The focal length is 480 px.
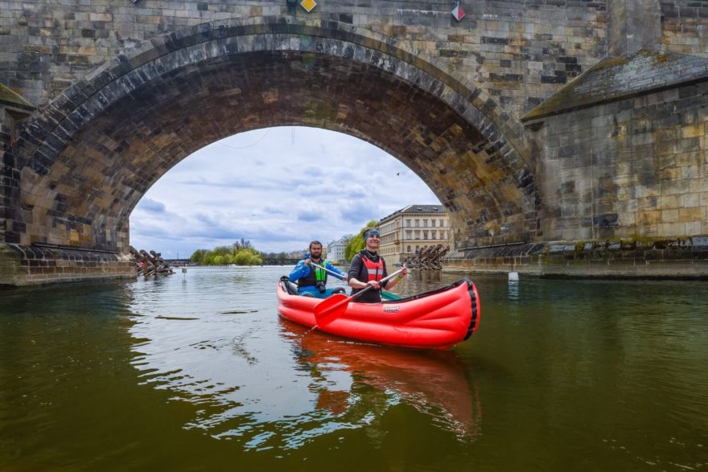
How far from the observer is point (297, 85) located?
1530 centimetres

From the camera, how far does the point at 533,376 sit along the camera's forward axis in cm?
383

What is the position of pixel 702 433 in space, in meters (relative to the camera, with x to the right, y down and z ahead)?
(1.92, 1.09, 2.61)

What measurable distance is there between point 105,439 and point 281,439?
99 centimetres

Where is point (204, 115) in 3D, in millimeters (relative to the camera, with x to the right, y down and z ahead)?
(-5068, -4098, 16156)

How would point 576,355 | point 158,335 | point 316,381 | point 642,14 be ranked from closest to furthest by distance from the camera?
point 316,381, point 576,355, point 158,335, point 642,14

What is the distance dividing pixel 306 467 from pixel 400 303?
9.62 ft

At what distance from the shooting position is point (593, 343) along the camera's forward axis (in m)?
5.09

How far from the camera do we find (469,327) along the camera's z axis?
4465 millimetres

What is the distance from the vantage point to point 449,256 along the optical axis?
858 inches

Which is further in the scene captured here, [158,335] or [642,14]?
[642,14]

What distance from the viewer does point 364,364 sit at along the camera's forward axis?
4.46 metres

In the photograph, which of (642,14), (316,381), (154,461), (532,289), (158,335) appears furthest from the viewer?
(642,14)

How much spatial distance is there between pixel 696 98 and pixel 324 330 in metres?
11.4

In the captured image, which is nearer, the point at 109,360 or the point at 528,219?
the point at 109,360

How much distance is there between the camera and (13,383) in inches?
151

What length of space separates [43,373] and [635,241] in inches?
505

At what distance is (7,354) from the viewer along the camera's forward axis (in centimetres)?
491

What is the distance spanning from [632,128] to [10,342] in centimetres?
1400

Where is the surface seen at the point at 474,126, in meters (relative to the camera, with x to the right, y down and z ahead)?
(3.58, -3.25, 14.15)

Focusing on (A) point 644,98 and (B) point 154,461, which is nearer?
(B) point 154,461

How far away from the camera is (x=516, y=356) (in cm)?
457

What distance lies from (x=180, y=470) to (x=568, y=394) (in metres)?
2.58
